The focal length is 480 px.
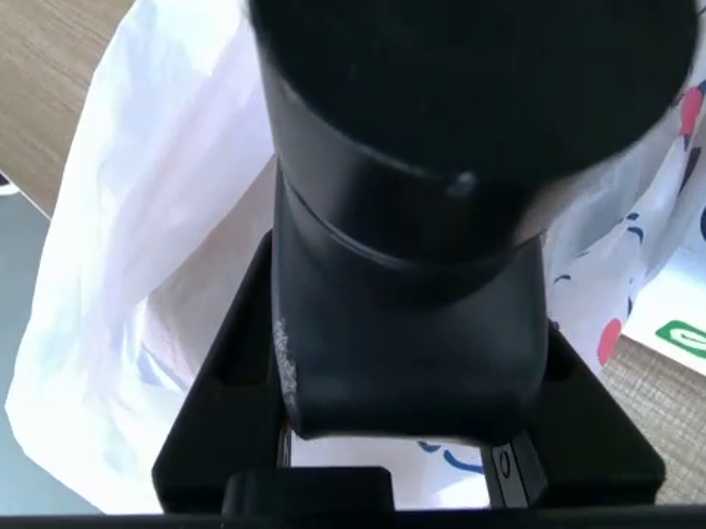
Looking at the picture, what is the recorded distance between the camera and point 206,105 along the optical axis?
218 millimetres

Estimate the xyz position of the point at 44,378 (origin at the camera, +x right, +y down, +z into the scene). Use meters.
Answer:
(-0.108, 0.040, 0.161)

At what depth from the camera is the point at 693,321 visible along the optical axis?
0.152m

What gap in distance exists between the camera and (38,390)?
15.9 cm

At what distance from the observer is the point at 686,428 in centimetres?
18.2

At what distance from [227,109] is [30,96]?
0.619 ft

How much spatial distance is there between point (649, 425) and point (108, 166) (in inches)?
9.20

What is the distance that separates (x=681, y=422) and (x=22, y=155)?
37.4 cm

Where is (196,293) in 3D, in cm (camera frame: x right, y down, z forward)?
(-7.6, 1.4, 22.7)

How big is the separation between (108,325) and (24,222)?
1.234m

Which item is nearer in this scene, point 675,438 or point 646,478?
point 646,478

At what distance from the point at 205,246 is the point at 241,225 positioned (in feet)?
0.068

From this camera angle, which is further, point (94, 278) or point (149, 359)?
point (149, 359)

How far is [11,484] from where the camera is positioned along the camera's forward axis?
93.7 centimetres

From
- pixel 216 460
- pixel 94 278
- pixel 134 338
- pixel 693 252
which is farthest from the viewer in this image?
pixel 134 338

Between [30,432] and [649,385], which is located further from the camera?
[649,385]

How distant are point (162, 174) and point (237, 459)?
16.7 centimetres

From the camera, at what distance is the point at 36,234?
115.0 centimetres

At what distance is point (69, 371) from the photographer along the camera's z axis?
0.168 m

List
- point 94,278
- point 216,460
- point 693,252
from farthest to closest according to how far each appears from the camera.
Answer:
point 94,278 → point 693,252 → point 216,460

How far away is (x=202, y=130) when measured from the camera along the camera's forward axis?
21.8cm

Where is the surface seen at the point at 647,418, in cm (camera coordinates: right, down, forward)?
(11.1, 5.8, 18.5)

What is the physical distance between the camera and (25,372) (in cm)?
15.8
